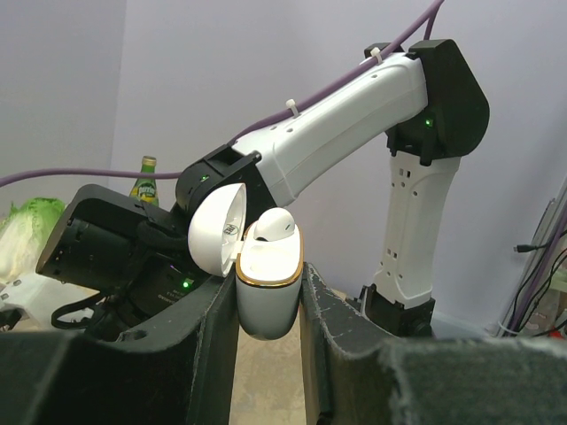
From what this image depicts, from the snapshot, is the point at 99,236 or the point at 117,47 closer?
the point at 99,236

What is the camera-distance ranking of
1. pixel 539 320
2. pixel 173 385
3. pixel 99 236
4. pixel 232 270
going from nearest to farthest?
pixel 173 385
pixel 232 270
pixel 99 236
pixel 539 320

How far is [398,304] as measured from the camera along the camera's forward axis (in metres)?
0.436

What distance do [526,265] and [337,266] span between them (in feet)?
1.260

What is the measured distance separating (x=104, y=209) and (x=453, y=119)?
1.015ft

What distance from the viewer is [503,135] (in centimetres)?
65.7

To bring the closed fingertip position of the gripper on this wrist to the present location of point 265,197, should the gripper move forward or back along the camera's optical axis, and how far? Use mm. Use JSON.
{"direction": "forward", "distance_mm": 124}

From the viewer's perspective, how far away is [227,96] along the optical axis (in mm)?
802

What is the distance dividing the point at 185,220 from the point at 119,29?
0.769 m

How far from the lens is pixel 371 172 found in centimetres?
74.2

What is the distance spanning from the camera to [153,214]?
260 millimetres

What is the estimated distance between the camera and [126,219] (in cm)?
23.8

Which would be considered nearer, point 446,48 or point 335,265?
point 446,48

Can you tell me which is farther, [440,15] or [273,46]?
[273,46]

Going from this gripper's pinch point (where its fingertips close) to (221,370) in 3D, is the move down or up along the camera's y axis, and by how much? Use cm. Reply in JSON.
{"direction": "down", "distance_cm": 1.8}

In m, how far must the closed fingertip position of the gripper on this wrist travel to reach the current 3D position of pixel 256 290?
0.037

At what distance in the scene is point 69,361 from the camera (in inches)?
1.35

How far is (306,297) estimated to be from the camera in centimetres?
10.4

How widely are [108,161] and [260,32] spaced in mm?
523

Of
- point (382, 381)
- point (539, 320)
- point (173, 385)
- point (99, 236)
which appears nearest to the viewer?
point (382, 381)

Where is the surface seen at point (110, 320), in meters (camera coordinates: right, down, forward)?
(-0.142, 0.084, 0.272)

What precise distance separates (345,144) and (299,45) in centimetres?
52.3

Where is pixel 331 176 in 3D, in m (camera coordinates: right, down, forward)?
(0.095, -0.086, 0.769)

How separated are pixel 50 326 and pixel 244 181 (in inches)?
7.79

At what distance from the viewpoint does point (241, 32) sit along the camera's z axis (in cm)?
76.2

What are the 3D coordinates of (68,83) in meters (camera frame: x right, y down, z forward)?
(-0.481, -0.287, 0.745)

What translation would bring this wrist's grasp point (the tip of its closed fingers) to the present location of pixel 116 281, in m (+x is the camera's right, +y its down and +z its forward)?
(-0.113, 0.022, 0.092)
